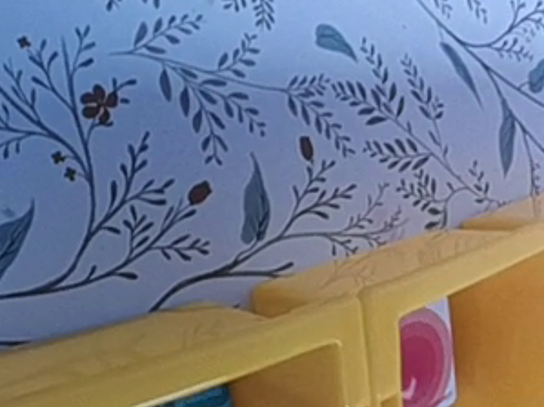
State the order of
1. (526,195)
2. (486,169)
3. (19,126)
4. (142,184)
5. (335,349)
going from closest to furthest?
(335,349)
(19,126)
(142,184)
(486,169)
(526,195)

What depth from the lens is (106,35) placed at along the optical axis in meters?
0.201

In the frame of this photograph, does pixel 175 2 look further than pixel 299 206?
No

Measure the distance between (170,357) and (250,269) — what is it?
101 millimetres

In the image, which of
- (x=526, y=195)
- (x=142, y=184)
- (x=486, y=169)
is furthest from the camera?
(x=526, y=195)

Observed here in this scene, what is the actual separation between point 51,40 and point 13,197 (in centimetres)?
5.4

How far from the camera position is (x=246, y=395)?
0.652ft

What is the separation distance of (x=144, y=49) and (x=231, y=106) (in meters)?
0.039

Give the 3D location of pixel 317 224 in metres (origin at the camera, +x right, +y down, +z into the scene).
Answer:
(0.018, 0.008, 0.248)

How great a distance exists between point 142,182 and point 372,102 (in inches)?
4.36

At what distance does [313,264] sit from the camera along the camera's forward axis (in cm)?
24.8

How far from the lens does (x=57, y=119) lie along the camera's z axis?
192mm

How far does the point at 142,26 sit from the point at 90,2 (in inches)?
0.81

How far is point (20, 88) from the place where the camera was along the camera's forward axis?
0.185 meters

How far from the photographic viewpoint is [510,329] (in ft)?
0.829

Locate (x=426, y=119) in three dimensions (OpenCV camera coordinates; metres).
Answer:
(0.073, -0.039, 0.284)

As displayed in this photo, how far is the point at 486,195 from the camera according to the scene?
0.309 meters

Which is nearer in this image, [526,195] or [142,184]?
[142,184]

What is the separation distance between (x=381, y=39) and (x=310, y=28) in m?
0.040

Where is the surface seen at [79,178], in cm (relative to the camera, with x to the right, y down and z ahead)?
(-6.3, -0.8, 19.6)

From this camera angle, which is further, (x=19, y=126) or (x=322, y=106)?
(x=322, y=106)

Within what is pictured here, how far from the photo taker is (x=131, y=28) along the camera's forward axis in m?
0.206

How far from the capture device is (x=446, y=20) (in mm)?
294
